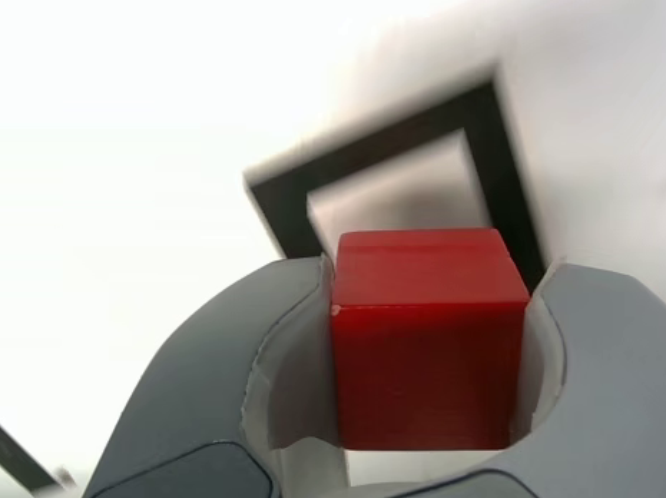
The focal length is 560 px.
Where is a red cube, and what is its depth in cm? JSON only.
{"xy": [428, 304], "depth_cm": 10.8}
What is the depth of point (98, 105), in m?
0.197
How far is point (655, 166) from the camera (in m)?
0.207
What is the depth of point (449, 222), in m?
0.219
